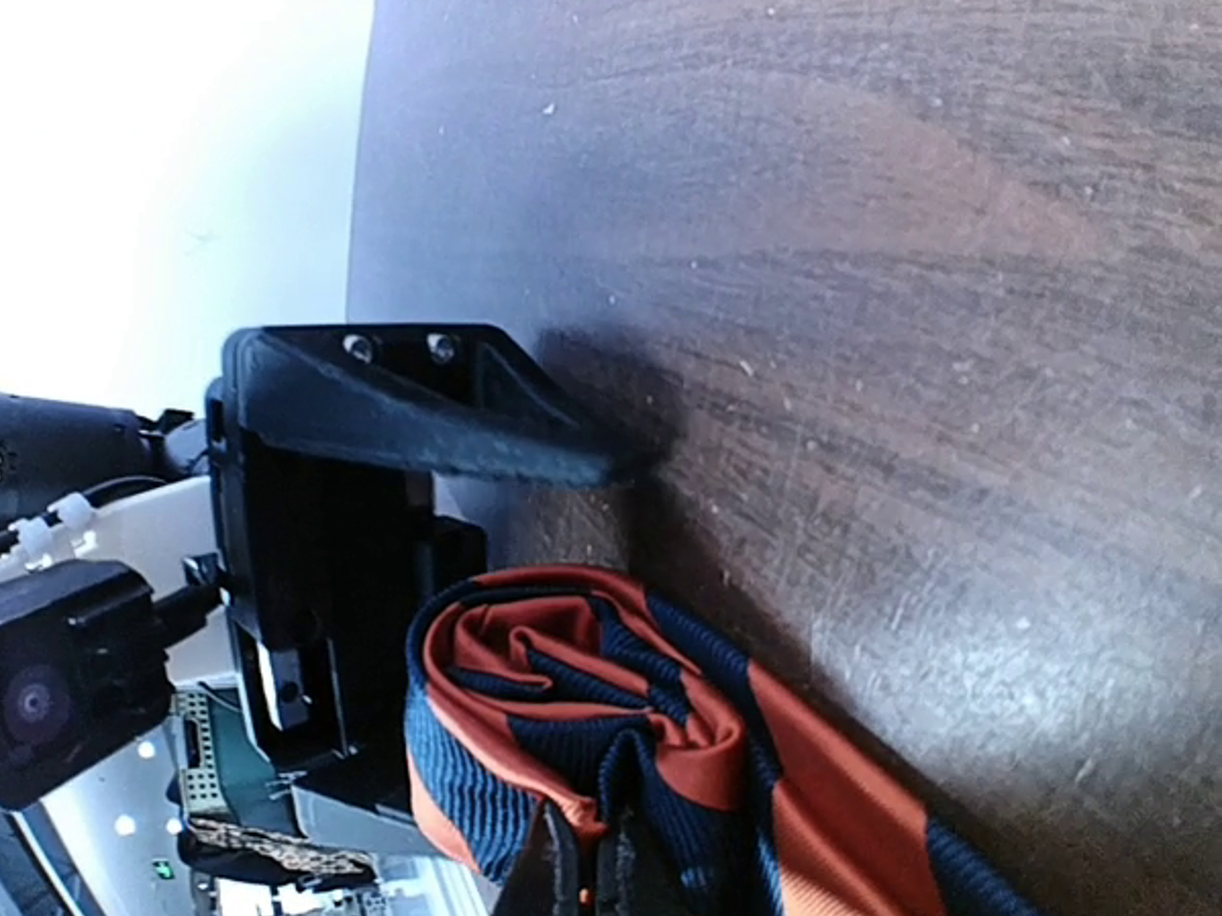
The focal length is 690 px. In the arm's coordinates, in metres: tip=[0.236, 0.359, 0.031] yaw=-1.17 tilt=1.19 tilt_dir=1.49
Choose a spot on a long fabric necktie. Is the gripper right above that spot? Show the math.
Long fabric necktie: pixel (566, 690)
Where the gripper would land: (590, 827)
Gap right in the image ≈ -0.005 m
Gap up in the image ≈ 0.021 m
Image right, in the arm's axes = (cos(yaw), sin(yaw)) = (cos(-1.17), sin(-1.17)) = (0.390, -0.921)
Image up, in the arm's axes = (-sin(yaw), cos(yaw)) = (0.921, 0.390)
Move = gap right * image right + gap up * image up = -0.005 * (0.390, -0.921) + 0.021 * (0.921, 0.390) = (0.017, 0.013) m
Target = tip + move = (0.236, 0.359) + (0.017, 0.013) = (0.253, 0.372) m
Distance to move = sqrt(0.017^2 + 0.013^2) = 0.021 m
Lined up (within 0.02 m)? 0.021 >= 0.02, so no
